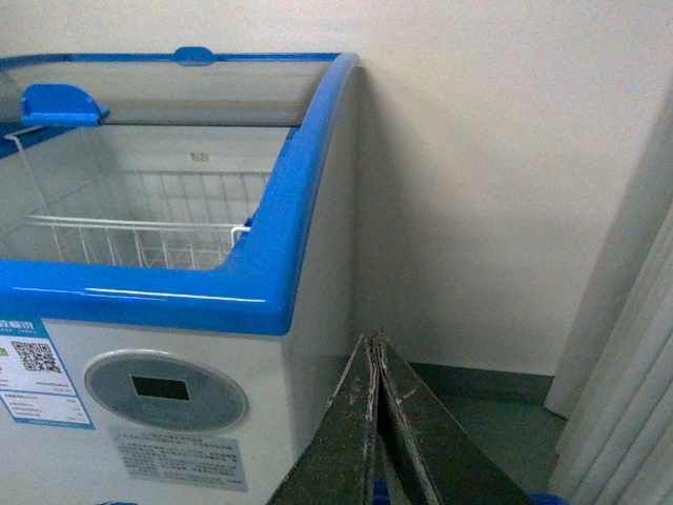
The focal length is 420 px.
**The surface at [252, 278] and the surface at [365, 399]: which is further from the camera? Answer in JSON.**
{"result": "surface at [252, 278]"}

**The surface at [114, 329] and the surface at [198, 174]: which is further from the camera? Answer in JSON.**
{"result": "surface at [198, 174]"}

**The surface at [166, 326] and the surface at [88, 381]: which is further from the camera? Answer in JSON.**
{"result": "surface at [88, 381]"}

**Find the distance between the surface at [57, 350] and the camera. Use millimeters. Answer in JSON.**
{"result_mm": 279}

**What's the straight distance from the surface at [166, 326] over to the surface at [88, 381]? Use millimeters. Answer in JSON.**
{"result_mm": 93}

**What is the true 3D distance from the surface at [198, 174] to the surface at [114, 329]? Use millimeters. Answer in JSON.**
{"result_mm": 575}

